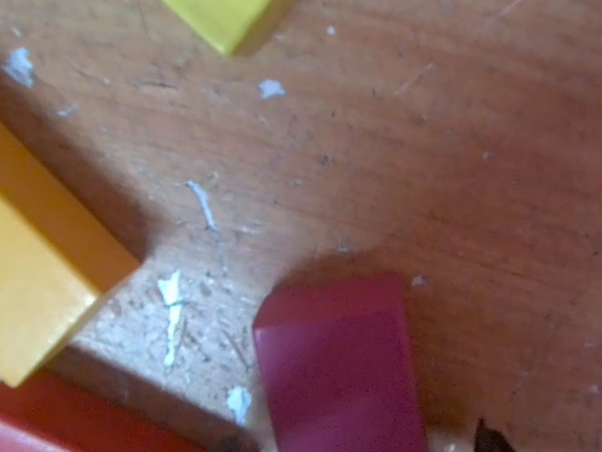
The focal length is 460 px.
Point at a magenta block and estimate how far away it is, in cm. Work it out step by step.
Pixel: (330, 332)
Opposite edges: (279, 451), (423, 429)
Apparent span = √((423 - 279)² + (451 - 429)²) = 146 px
Actual span ≈ 2.8 cm
Distance = focal length · actual span / apparent span = 460 · 2.8 / 146 = 8.8 cm
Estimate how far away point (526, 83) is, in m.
0.09
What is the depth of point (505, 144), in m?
0.09
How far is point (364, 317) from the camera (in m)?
0.08
